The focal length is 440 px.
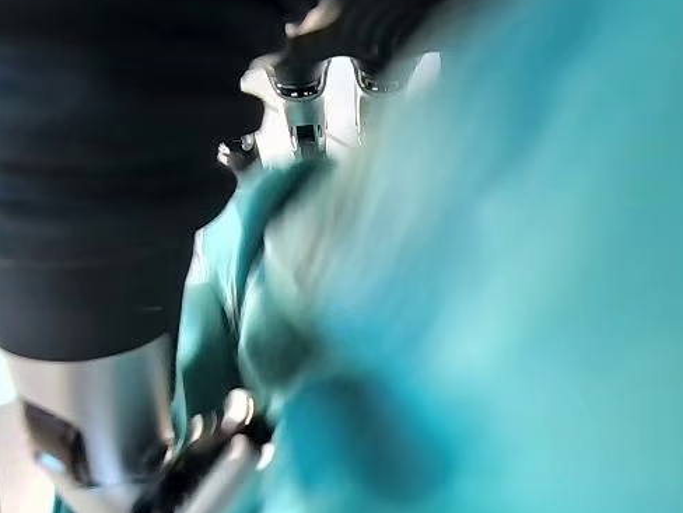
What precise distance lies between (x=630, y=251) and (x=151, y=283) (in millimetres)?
66

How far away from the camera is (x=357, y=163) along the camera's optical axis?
9.5cm

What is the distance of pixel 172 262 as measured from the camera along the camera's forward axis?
63 millimetres

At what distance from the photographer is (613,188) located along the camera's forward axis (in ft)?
0.211

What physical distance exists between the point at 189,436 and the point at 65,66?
79 millimetres

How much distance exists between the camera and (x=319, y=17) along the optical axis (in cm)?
7.7

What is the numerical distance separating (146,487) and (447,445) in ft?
0.190

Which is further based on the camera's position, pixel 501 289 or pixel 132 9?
pixel 501 289

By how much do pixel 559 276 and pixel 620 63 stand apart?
0.029 meters

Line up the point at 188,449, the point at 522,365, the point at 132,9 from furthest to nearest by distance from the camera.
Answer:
the point at 188,449, the point at 522,365, the point at 132,9

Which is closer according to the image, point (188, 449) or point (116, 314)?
point (116, 314)

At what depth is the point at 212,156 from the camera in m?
0.061

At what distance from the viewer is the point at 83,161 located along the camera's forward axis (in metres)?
0.050

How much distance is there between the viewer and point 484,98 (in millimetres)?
80

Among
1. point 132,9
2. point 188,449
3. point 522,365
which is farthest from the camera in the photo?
point 188,449

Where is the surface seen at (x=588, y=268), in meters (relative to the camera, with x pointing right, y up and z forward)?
(0.035, -0.002, 0.065)

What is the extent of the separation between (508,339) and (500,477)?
21mm

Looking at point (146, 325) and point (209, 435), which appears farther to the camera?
point (209, 435)

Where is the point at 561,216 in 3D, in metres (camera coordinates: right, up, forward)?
(0.034, 0.006, 0.069)

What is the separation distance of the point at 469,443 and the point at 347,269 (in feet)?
0.143

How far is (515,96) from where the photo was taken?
7.6 cm

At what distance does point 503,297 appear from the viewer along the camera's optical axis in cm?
7.1

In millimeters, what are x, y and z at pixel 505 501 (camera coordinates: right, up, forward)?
(24, -36, 62)
